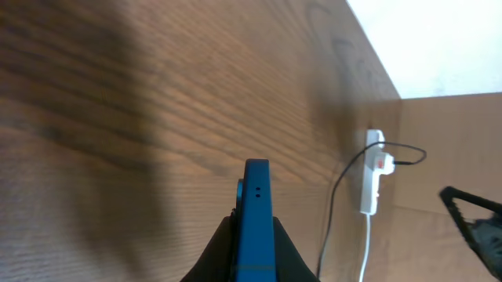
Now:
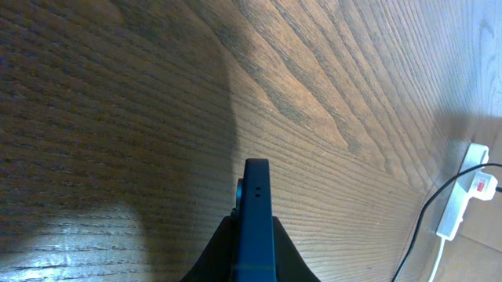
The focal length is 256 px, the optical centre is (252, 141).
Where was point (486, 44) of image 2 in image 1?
[346, 53]
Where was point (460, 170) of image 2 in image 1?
[365, 154]
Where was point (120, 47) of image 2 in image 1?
out of view
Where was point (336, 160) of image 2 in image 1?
[202, 186]
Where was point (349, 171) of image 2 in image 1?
[223, 191]
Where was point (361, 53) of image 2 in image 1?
[198, 103]
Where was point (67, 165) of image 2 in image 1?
out of view
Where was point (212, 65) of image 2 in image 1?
[42, 156]
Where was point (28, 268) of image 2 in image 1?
out of view
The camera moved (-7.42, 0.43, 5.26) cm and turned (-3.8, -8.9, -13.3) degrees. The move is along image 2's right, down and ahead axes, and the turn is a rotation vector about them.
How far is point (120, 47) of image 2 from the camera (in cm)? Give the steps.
In image 1: out of view, so can't triangulate
Depth: about 7.8 cm
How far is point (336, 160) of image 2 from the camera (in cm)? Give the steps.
In image 1: (202, 186)
Lens distortion: small
Without the rotation = (202, 186) rotated by (3.8, 8.9, 13.3) degrees = (236, 160)
Disparity in x = 236 - 336 = -100 px
Pixels from centre = 236 - 252 = -16 px
Depth = (focal length * move right - pixels from centre * move ahead) / disparity = (256 * (-7.42) - (-16) * 5.26) / (-100) = (-1899.52 - (-84.16)) / (-100) = -1815.36 / (-100) = 18.2 cm
